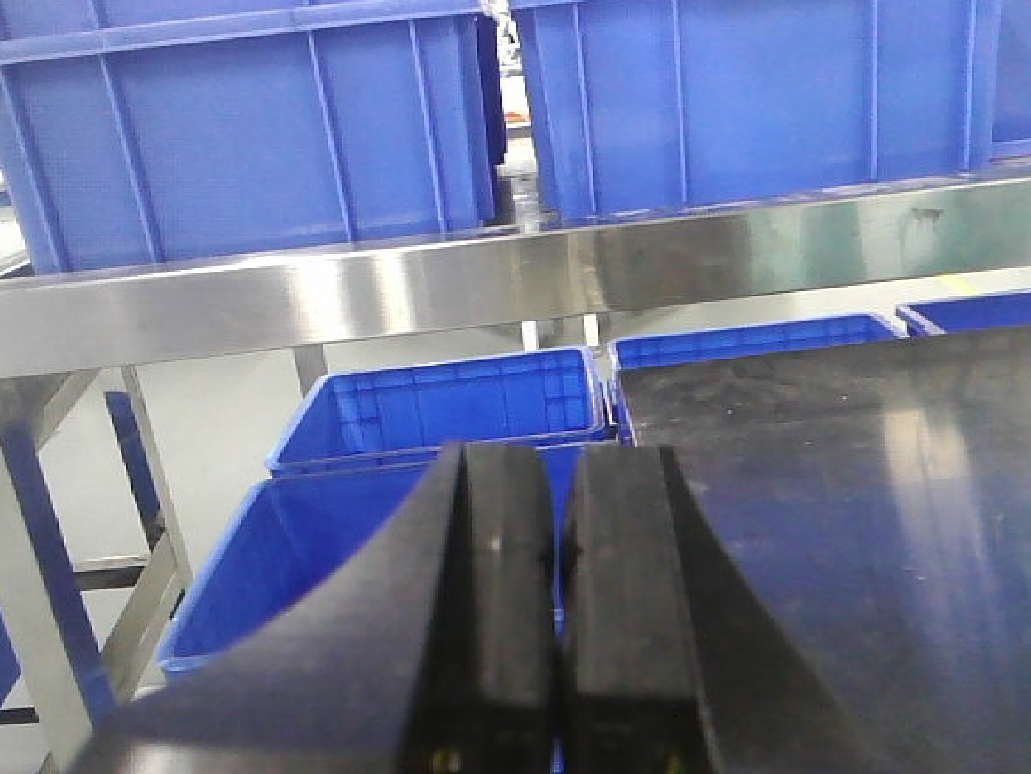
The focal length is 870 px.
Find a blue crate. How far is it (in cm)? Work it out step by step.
Location: (836, 64)
Edges: (531, 103), (995, 40)
Size in the image = √((995 − 531)² + (103 − 40)²) = 468 px
Physical size ≈ 32.3 cm
Distance from the camera = focal length × physical size ÷ size in the image = 870 × 32.3 ÷ 468 = 60.0 cm
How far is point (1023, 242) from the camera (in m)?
0.58
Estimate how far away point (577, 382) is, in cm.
133.0
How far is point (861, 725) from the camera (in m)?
0.29
